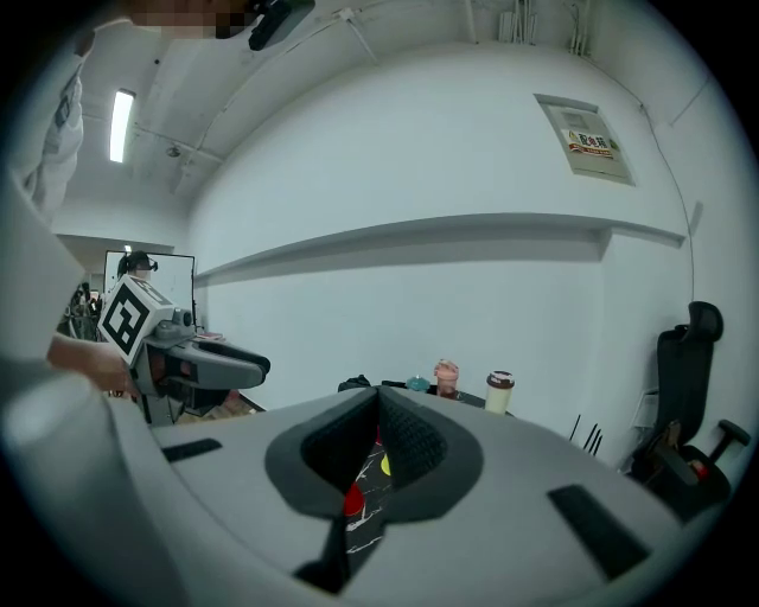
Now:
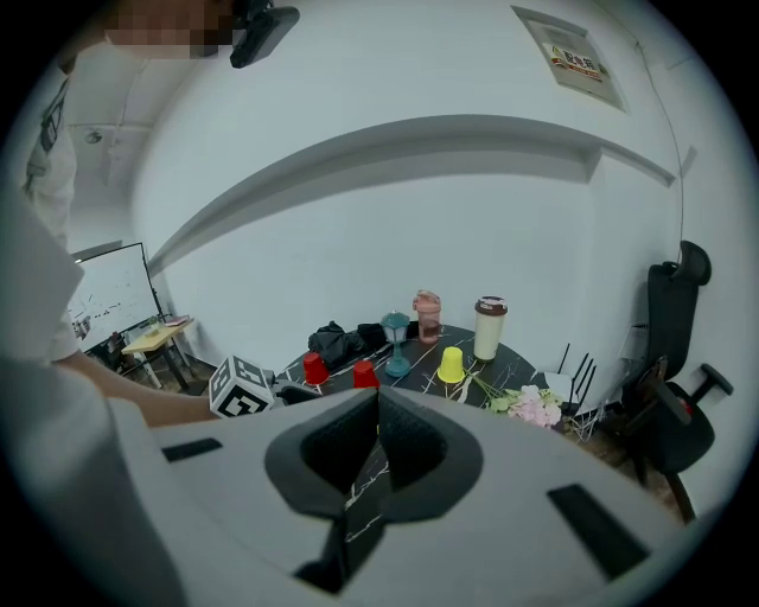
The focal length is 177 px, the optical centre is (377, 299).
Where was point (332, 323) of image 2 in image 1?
[361, 376]
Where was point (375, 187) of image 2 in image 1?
[412, 267]
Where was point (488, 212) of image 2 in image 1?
[506, 295]
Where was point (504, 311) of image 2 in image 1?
[511, 385]
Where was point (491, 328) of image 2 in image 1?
[499, 399]
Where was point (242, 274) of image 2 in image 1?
[284, 315]
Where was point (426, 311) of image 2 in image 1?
[445, 378]
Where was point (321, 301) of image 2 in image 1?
[352, 355]
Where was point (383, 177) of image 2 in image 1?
[420, 259]
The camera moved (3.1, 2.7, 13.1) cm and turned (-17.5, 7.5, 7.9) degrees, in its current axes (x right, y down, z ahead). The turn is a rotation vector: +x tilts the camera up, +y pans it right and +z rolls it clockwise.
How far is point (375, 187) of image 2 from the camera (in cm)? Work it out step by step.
Same point in image 1: (412, 267)
Lens distortion: too large to triangulate
Depth by eye ≈ 65.9 cm
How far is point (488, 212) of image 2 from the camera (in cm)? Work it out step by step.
Same point in image 1: (506, 295)
Lens distortion: too large to triangulate
Depth by eye ≈ 58.8 cm
